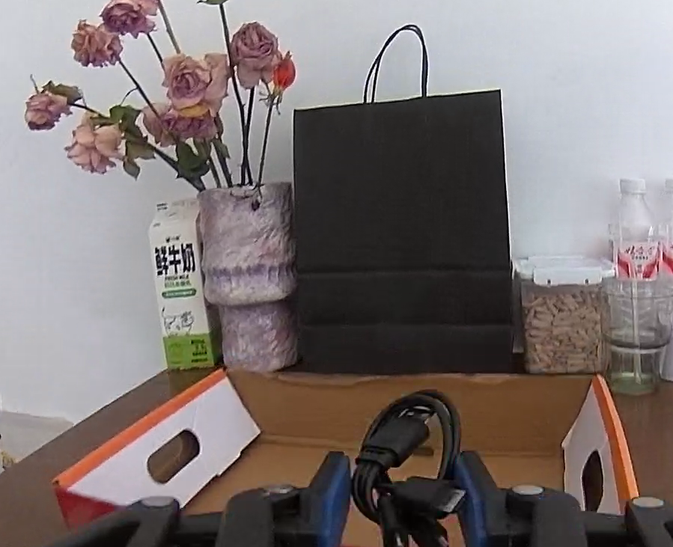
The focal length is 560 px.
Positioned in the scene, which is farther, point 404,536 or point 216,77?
point 216,77

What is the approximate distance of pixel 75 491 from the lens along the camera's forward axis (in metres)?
0.303

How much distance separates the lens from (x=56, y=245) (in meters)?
0.943

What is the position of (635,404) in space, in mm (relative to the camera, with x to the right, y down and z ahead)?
(301, 128, 492)

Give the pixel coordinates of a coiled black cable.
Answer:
[406,467]

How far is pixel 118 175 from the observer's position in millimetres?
875

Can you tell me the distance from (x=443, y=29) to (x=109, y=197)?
1.937 feet

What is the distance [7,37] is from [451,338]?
104.4cm

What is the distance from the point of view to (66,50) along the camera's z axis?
0.881 m

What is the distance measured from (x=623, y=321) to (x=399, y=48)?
0.446m

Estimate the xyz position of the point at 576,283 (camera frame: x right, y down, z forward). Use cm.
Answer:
(26.4, 0.7, 57.7)

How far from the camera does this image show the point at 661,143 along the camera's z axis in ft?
2.030

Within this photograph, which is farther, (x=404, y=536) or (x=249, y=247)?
(x=249, y=247)

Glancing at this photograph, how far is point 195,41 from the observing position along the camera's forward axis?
79.7cm

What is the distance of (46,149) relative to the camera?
0.923m

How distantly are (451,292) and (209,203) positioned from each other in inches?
12.57

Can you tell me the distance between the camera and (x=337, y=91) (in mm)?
741
